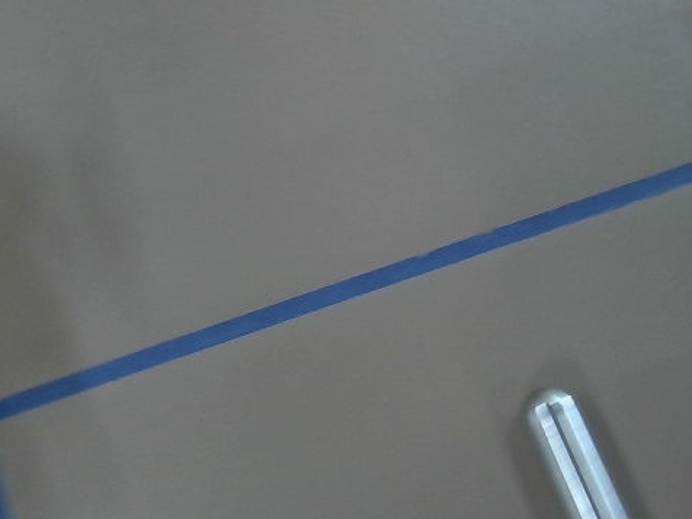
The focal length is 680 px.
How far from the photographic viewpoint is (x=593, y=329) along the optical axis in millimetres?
316

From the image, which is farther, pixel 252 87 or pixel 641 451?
pixel 252 87

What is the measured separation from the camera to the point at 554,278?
0.322 metres

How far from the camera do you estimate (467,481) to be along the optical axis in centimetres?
30.6

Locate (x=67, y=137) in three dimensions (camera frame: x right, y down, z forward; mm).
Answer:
(-143, -63, 353)

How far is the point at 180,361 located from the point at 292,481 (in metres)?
0.079

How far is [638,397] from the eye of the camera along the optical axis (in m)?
0.307

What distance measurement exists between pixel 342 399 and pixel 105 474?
11.7cm

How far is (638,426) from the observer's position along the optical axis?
0.998 feet

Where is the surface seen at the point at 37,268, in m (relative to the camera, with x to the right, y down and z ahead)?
(-0.154, 0.004, 0.339)

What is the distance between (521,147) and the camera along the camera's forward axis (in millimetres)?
337

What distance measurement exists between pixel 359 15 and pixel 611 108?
0.448 feet

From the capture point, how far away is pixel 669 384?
0.308m

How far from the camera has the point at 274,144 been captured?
0.345 metres

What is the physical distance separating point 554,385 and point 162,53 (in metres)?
0.259

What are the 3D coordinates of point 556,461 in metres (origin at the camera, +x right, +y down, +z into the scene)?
(0.096, 0.092, 0.304)

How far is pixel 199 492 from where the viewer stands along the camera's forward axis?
12.31 inches

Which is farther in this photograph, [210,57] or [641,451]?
[210,57]

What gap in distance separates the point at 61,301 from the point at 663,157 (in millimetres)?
304

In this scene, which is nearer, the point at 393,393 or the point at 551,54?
the point at 393,393

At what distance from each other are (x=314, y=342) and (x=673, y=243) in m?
0.179
